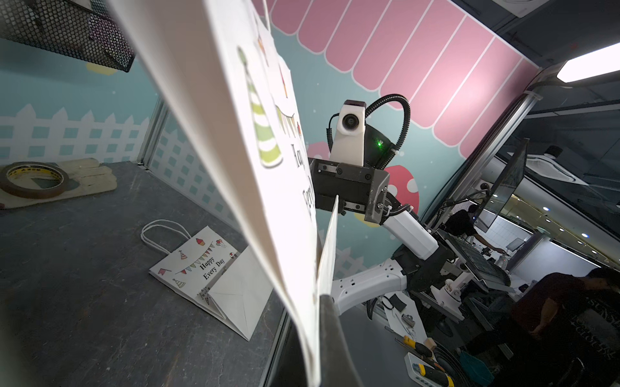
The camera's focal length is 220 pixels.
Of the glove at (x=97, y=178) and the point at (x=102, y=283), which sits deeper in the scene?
The glove at (x=97, y=178)
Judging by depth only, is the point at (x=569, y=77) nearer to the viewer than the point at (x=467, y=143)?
Yes
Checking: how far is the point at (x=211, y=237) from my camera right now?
0.657 meters
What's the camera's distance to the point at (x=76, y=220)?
0.493 meters
